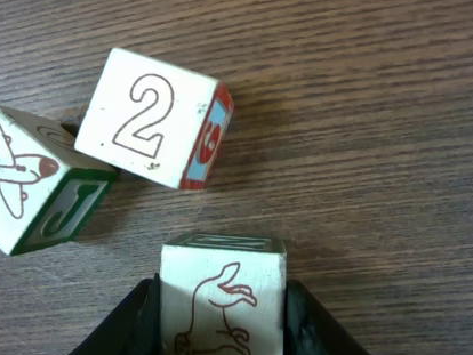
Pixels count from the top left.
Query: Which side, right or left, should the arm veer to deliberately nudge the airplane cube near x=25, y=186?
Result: left
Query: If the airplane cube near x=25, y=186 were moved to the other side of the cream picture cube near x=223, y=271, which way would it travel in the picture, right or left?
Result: right
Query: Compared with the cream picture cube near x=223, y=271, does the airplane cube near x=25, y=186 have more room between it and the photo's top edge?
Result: no
